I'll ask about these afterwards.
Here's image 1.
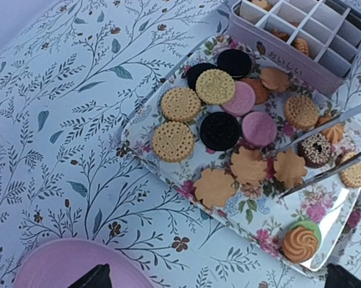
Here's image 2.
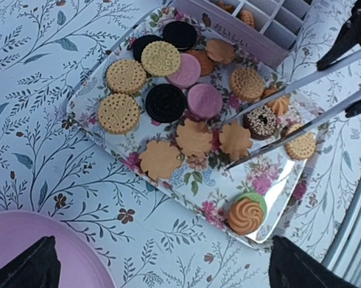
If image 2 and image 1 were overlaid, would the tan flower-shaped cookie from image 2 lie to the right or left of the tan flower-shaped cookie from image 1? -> left
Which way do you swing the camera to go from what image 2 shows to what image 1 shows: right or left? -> left
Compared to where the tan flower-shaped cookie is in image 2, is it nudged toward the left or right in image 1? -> right
